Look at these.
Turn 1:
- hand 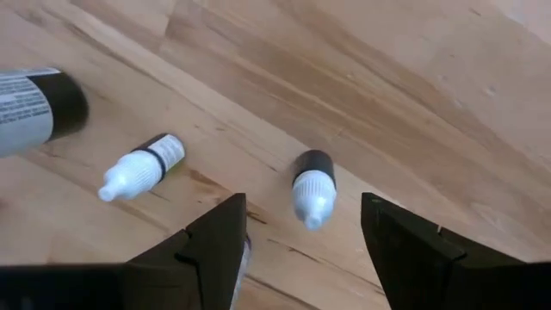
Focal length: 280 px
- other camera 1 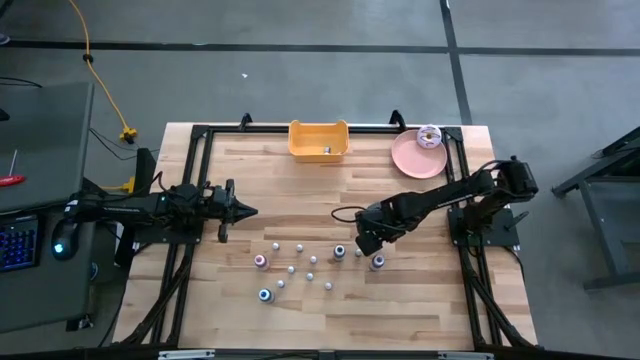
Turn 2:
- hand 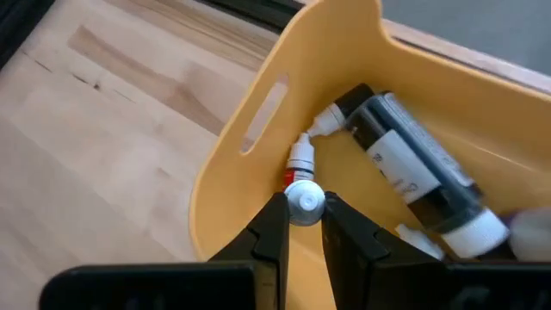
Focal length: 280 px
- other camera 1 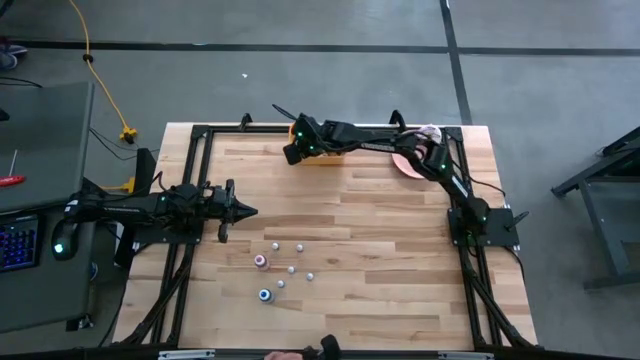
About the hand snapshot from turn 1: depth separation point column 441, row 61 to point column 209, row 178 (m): 0.035
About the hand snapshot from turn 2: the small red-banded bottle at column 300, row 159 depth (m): 0.174
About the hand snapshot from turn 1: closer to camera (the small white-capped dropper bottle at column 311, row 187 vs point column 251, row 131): small white-capped dropper bottle at column 311, row 187
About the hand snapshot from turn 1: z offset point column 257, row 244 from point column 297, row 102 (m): 0.033
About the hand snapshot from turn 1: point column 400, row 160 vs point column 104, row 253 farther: point column 104, row 253
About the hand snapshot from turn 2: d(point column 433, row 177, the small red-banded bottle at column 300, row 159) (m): 0.074
